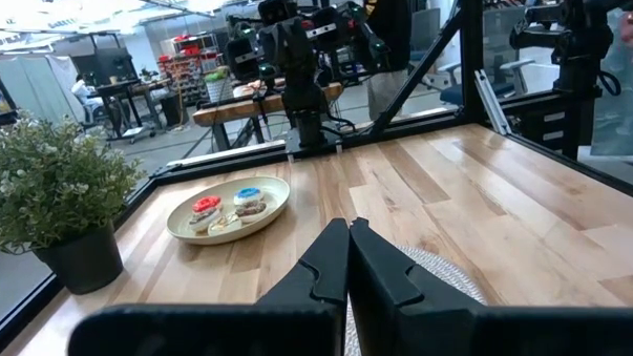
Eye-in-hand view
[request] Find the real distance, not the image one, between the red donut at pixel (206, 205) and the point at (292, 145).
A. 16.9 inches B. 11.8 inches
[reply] B
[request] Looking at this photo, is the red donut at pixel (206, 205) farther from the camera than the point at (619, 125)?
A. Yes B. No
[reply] B
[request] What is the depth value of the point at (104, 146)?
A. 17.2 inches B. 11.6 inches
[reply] A
